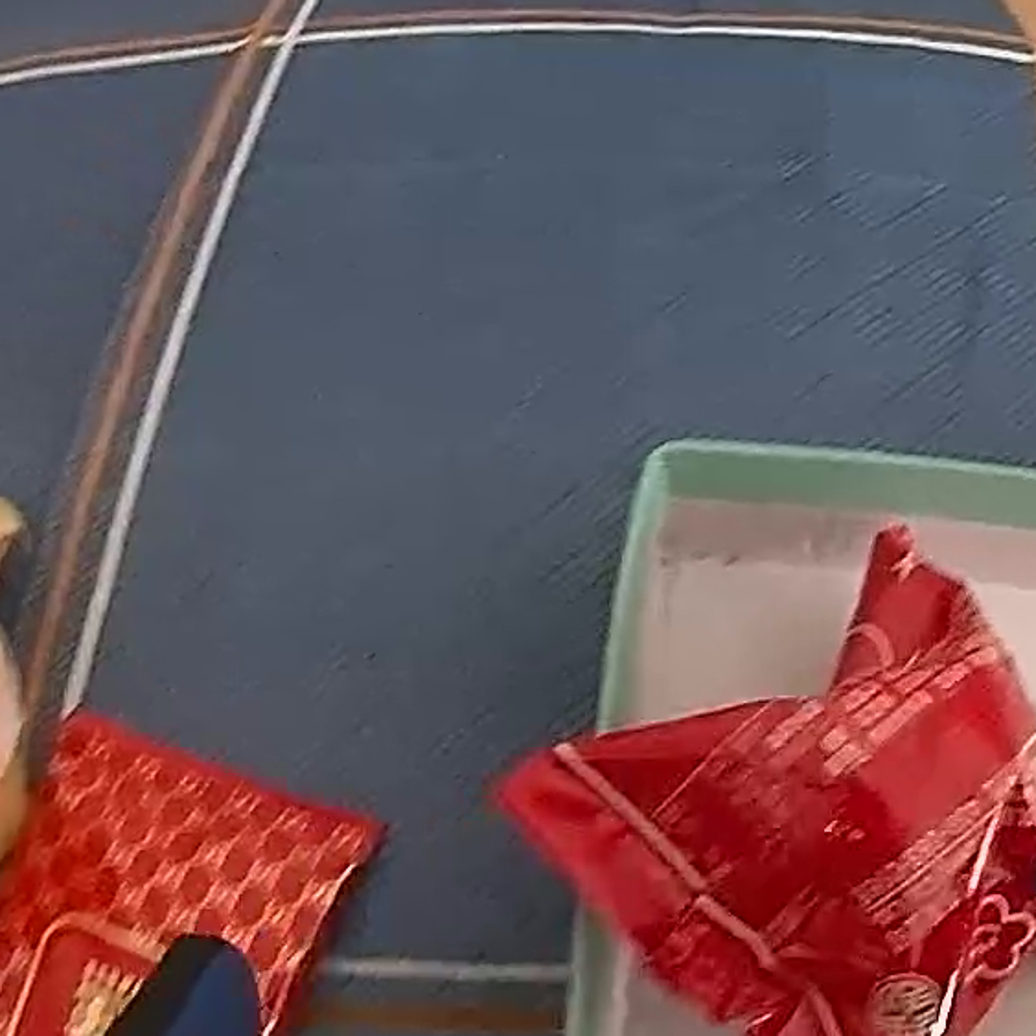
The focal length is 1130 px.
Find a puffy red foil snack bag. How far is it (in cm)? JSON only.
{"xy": [838, 869], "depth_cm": 12.6}
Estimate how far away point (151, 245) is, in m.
0.222
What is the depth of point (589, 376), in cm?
20.9
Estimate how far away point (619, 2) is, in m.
0.263
